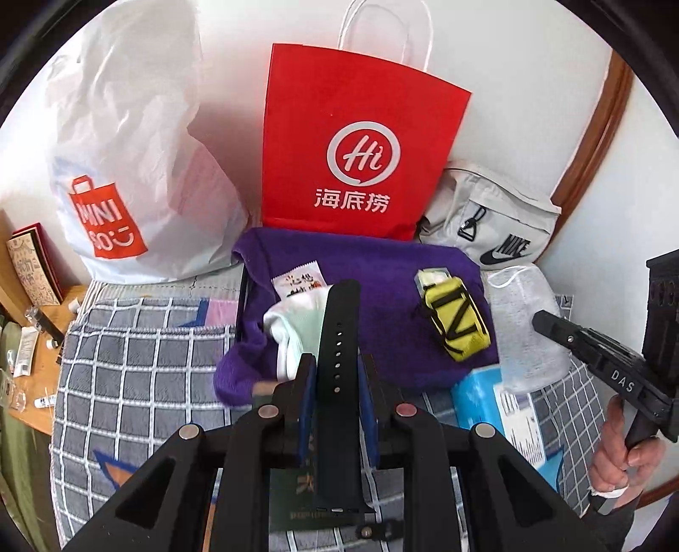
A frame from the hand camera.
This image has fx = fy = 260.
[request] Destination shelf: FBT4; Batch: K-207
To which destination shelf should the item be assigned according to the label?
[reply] Shelf FBT4
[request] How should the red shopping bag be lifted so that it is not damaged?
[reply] It should be lifted gently by both of its white handles.
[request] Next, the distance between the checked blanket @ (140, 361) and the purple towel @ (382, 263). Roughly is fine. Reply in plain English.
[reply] The checked blanket @ (140, 361) and the purple towel @ (382, 263) are 341 millimeters apart.
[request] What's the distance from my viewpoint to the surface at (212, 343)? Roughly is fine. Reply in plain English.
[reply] From the lens, the surface at (212, 343) is about 258 millimeters away.
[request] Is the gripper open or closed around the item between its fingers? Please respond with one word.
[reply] Closed
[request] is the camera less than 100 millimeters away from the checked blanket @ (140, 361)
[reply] no
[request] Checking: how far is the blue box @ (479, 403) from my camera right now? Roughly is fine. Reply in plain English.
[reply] Measured from the camera, the blue box @ (479, 403) is 222 millimeters away.
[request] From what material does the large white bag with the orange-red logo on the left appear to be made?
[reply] It appears to be made of thin plastic.
